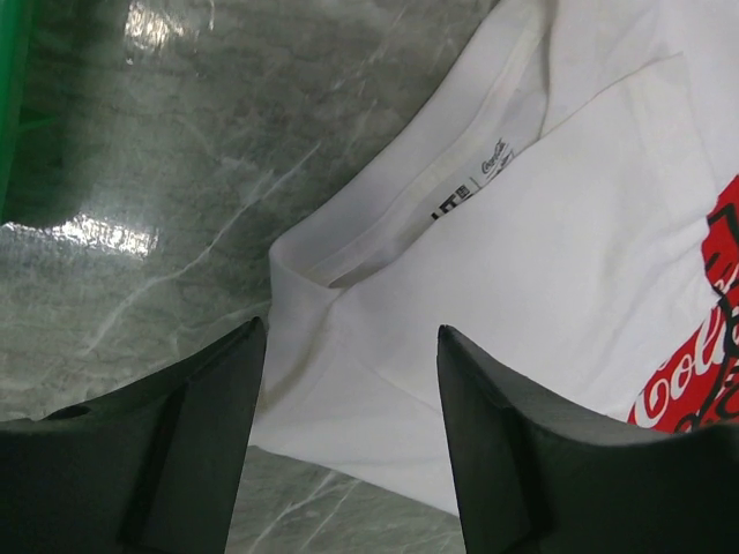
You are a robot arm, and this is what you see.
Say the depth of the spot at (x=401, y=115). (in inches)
7.5in
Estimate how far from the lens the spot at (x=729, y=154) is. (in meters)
0.254m
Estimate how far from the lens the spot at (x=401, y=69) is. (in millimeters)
183mm
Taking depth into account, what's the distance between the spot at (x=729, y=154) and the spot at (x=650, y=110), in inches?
2.8in
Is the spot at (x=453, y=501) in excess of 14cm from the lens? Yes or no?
Yes
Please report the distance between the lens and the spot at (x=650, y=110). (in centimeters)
22.7cm
